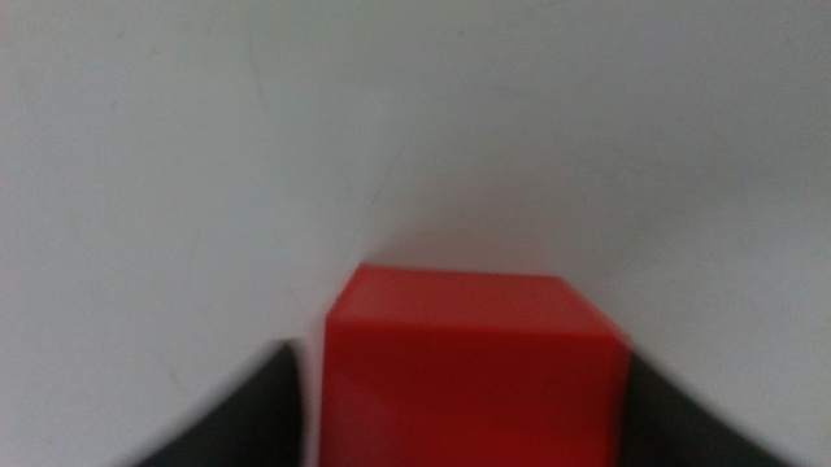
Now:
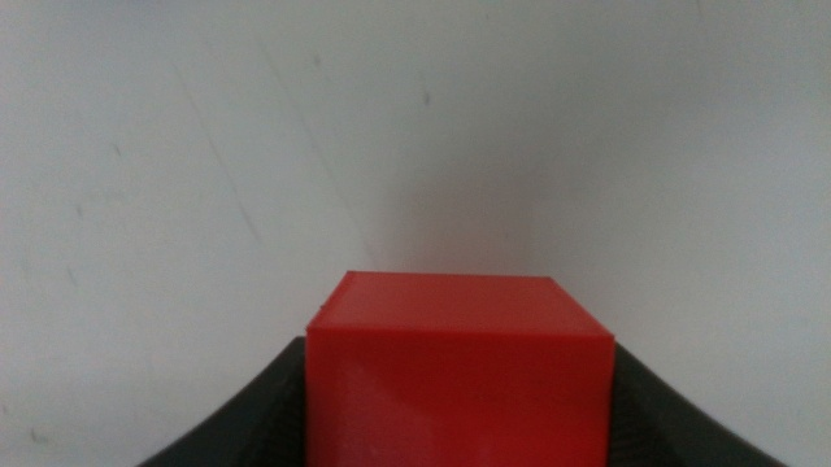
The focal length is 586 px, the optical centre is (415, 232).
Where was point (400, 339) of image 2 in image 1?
moved
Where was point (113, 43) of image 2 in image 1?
out of view
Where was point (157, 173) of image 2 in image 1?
out of view
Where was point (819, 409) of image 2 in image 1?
out of view
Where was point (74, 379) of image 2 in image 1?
out of view
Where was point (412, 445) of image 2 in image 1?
moved
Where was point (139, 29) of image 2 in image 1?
out of view
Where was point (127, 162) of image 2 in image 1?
out of view
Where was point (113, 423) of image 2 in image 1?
out of view
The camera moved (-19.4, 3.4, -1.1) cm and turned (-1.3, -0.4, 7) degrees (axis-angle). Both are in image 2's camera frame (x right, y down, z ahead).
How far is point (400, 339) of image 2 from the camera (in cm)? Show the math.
In image 1: it moved, so can't triangulate
Depth ≈ 9.7 cm
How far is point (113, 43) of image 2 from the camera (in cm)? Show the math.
In image 1: out of view, so can't triangulate
Depth ≈ 14.7 cm
